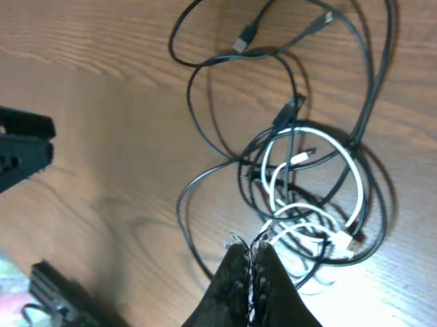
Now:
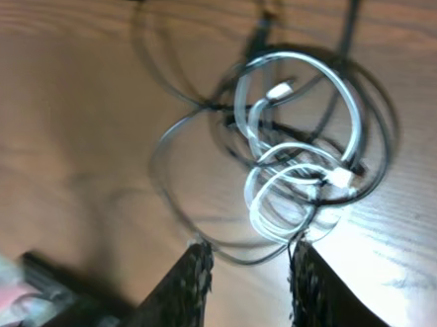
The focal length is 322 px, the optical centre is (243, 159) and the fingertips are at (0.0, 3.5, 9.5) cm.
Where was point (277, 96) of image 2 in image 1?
[297, 162]
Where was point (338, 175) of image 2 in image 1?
[341, 238]
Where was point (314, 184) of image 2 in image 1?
[319, 243]
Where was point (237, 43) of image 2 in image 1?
[270, 114]
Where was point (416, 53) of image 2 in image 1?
[416, 148]
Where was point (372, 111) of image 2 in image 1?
[375, 188]
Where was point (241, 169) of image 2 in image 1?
[257, 219]
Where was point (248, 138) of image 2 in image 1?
[269, 194]
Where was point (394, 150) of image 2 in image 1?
[391, 224]
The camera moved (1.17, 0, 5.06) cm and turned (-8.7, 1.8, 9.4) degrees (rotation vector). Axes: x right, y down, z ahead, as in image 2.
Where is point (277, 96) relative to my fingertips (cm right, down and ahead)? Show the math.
In image 1: (297, 162)
Lens distortion: small
Without the rotation = (297, 162) rotated by (8.7, -1.8, -9.4) degrees = (283, 105)
Parallax in y = 105 - 96 = 9 px, too small to triangulate
Estimated depth: about 29.5 cm
Right of the camera = (x - centre x) * depth / focal length = (277 - 243) * 29.5 / 322 = 3.1 cm
Down from the camera = (y - centre y) * depth / focal length = (96 - 159) * 29.5 / 322 = -5.8 cm
From the fingertips = (right, down, depth) - fingertips = (3.1, -5.8, 29.5) - (0.0, 3.5, 9.5) = (3.1, -9.3, 20.0) cm
If I closed now, would that point be between the fingertips? no
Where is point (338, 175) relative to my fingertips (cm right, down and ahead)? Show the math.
In image 1: (341, 238)
Lens distortion: small
Without the rotation = (341, 238) rotated by (8.7, -1.8, -9.4) degrees = (335, 172)
Parallax in x = 335 - 338 = -3 px, too small to triangulate
Estimated depth: about 27.0 cm
Right of the camera = (x - centre x) * depth / focal length = (338 - 243) * 27.0 / 322 = 8.0 cm
Down from the camera = (y - centre y) * depth / focal length = (175 - 159) * 27.0 / 322 = 1.3 cm
From the fingertips = (right, down, depth) - fingertips = (8.0, 1.3, 27.0) - (0.0, 3.5, 9.5) = (8.0, -2.2, 17.5) cm
If I closed now, would that point be between the fingertips? no
